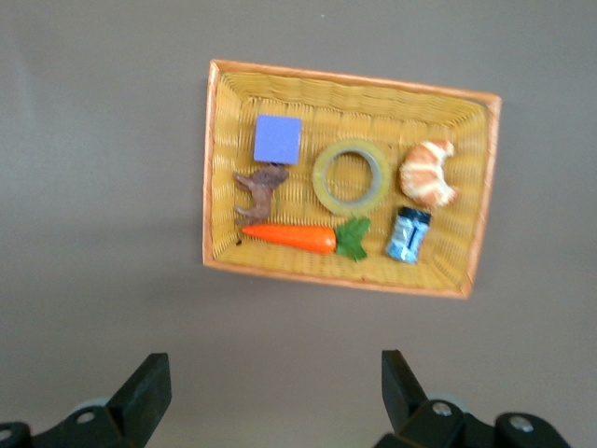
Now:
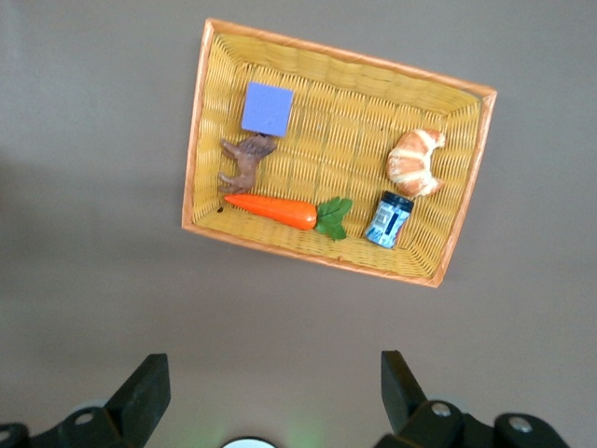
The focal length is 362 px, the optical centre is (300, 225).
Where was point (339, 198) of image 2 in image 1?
[355, 218]
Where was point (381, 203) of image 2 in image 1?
[398, 218]
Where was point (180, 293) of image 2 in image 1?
[205, 331]
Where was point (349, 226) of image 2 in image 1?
[369, 245]
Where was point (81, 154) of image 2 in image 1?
[97, 202]
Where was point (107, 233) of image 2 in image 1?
[128, 278]
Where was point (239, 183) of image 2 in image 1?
[255, 214]
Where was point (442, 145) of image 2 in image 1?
[452, 154]
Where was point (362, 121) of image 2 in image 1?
[370, 141]
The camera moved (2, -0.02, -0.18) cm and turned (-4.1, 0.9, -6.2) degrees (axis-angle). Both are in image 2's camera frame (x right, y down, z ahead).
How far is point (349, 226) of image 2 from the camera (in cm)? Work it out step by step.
Same point in image 1: (369, 245)
Lens distortion: small
With the camera's turn undone = (369, 245) rotated by (4.1, -0.9, 6.2) degrees = (362, 226)
Disparity in x = 362 − 349 = 13 px
Pixels from centre = 362 − 300 = 62 px
Depth = (focal length × move right − pixels from centre × move ahead) / disparity = (362 × 2 − 62 × (-0.18)) / 13 = (724 − (-11.16)) / 13 = 735.16 / 13 = 56.6 cm
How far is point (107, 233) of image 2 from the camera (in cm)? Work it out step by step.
Same point in image 1: (128, 278)
Lens distortion: small
With the camera's turn undone = (128, 278) rotated by (4.1, -0.9, 6.2) degrees = (119, 233)
Disparity in x = 119 − 107 = 12 px
Pixels from centre = 119 − 300 = -181 px
Depth = (focal length × move right − pixels from centre × move ahead) / disparity = (362 × 2 − (-181) × (-0.18)) / 12 = (724 − 32.58) / 12 = 691.42 / 12 = 57.6 cm
